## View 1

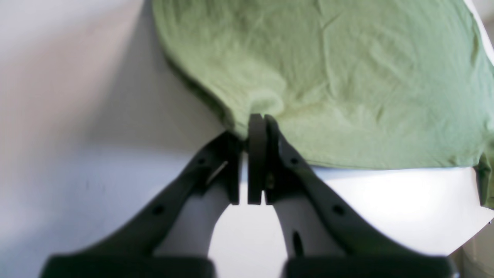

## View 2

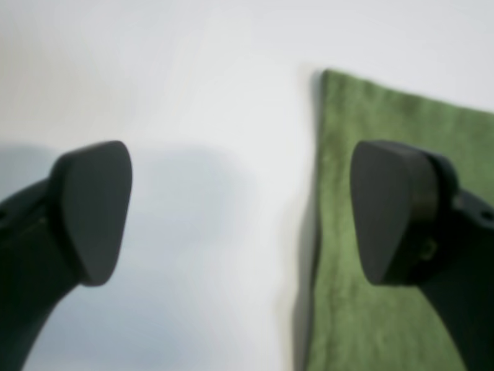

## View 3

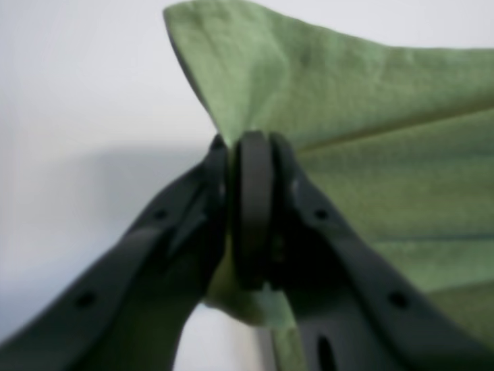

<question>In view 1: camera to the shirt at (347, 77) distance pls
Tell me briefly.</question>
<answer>22.6 centimetres.</answer>
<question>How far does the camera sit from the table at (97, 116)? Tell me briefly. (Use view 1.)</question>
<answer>14.5 centimetres or so.</answer>
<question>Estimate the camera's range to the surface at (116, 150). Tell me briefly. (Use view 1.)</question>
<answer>That's 14.5 centimetres.</answer>
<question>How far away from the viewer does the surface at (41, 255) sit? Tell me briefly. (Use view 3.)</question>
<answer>Approximately 27.2 centimetres.</answer>
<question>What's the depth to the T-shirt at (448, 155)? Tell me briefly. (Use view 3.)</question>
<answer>Around 17.4 centimetres.</answer>
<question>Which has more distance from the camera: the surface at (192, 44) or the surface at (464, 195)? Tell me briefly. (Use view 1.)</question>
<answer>The farther one is the surface at (464, 195).</answer>
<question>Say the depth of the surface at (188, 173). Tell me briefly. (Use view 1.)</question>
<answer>The camera is 7.9 centimetres from the surface at (188, 173).</answer>
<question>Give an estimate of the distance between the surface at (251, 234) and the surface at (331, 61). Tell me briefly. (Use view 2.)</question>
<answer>Somewhere around 10.5 centimetres.</answer>
